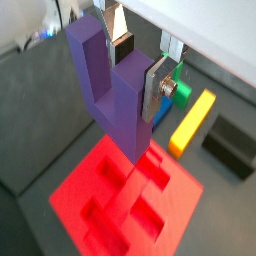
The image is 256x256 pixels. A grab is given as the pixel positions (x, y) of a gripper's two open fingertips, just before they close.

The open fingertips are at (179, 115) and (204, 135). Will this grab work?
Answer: Yes

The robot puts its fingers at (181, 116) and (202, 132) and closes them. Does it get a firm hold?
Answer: Yes

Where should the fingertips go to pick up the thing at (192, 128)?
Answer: [[183, 117], [201, 132]]

